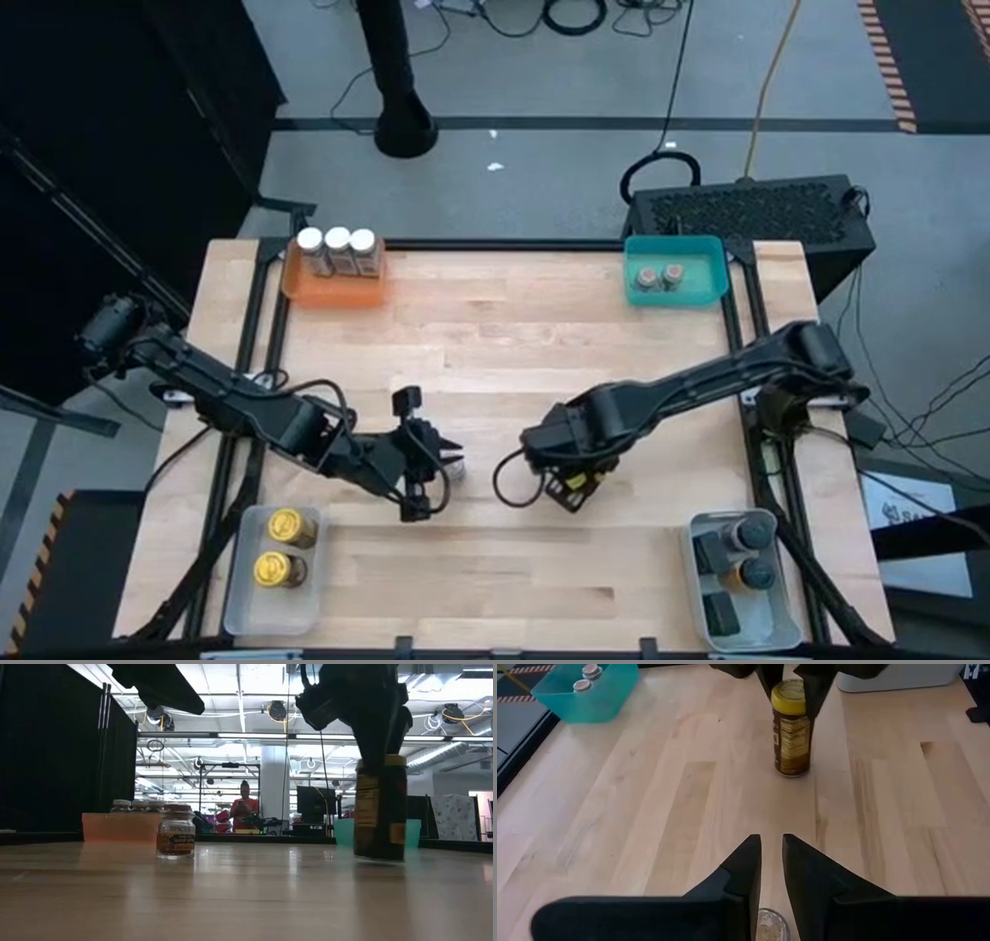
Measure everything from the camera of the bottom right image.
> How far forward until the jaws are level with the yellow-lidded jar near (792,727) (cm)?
Roughly 18.3 cm ahead of the tips.
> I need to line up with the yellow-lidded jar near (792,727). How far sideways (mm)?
It comes to 39 mm to the right.
